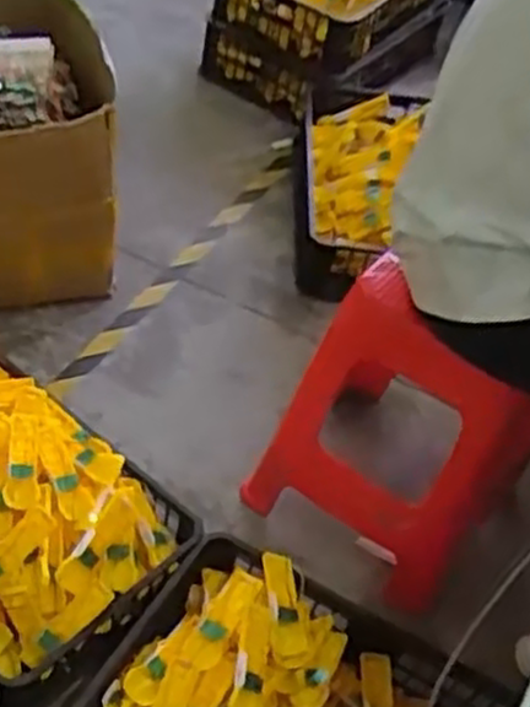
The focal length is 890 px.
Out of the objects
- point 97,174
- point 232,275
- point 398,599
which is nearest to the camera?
point 398,599

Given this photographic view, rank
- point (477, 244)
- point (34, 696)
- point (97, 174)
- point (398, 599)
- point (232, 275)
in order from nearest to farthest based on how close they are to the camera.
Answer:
point (477, 244) < point (34, 696) < point (398, 599) < point (97, 174) < point (232, 275)

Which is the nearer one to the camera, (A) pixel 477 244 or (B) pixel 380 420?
(A) pixel 477 244

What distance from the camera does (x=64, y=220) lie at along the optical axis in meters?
1.76

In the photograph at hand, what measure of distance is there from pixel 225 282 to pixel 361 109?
673mm

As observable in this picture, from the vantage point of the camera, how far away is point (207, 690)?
112.8cm

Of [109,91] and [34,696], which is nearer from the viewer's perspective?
[34,696]

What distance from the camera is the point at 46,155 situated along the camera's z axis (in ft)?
5.36

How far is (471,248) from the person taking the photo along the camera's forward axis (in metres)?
1.10

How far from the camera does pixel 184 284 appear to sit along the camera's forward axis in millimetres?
1950

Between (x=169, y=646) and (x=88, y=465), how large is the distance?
319 millimetres

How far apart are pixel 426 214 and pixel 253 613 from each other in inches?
21.55

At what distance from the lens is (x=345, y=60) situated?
2.45 meters

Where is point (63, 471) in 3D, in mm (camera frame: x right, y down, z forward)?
(-302, 175, 1313)

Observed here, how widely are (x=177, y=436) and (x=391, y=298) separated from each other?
54.4 cm

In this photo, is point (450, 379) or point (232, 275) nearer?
point (450, 379)

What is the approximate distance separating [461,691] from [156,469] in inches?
25.68

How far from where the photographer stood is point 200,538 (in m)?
1.33

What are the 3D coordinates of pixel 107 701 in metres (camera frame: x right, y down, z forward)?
(-0.213, 0.477, 1.158)

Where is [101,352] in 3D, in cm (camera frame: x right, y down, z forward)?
(-32.5, 0.0, 178.0)

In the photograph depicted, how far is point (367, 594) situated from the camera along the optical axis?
149.1 centimetres

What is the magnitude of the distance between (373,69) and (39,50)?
3.344 feet

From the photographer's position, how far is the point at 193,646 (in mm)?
1162
